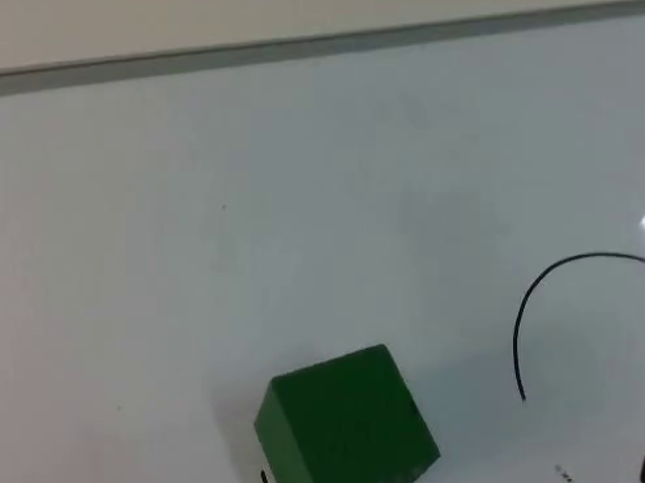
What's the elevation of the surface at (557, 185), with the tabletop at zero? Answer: around 0.0 in
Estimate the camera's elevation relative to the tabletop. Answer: around 12.5 in
